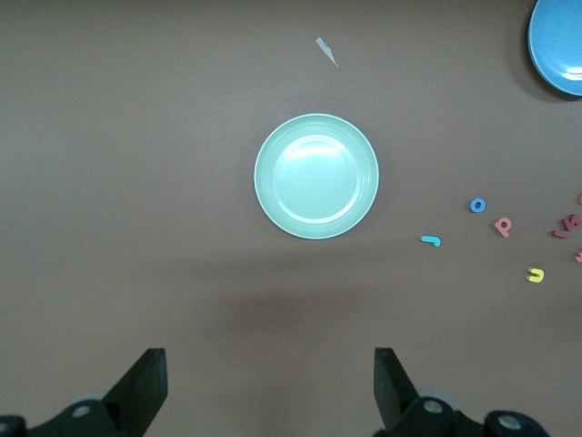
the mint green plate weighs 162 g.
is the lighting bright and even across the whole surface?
no, it's fairly dim and uneven, with soft shadows on the surface.

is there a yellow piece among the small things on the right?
yes, there's a small yellow one.

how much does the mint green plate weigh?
it weighs 162 g.

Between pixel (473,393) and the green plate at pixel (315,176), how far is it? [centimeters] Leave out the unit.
48.7

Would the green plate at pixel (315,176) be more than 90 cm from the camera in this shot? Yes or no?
no

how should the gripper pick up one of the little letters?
close the fingers gently around its edges while staying close to the surface, since it's small and flat.

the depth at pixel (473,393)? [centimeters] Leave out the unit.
63.4

